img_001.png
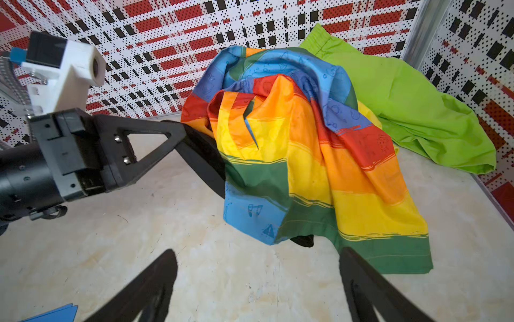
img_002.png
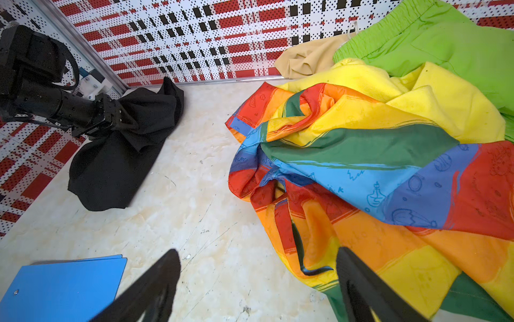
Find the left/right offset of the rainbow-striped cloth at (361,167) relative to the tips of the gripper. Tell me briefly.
For the rainbow-striped cloth at (361,167): 10.5 centimeters to the right.

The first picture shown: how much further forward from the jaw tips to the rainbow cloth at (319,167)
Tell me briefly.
13.0 centimeters.

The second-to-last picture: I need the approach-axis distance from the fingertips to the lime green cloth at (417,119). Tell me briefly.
28.5 centimeters more.

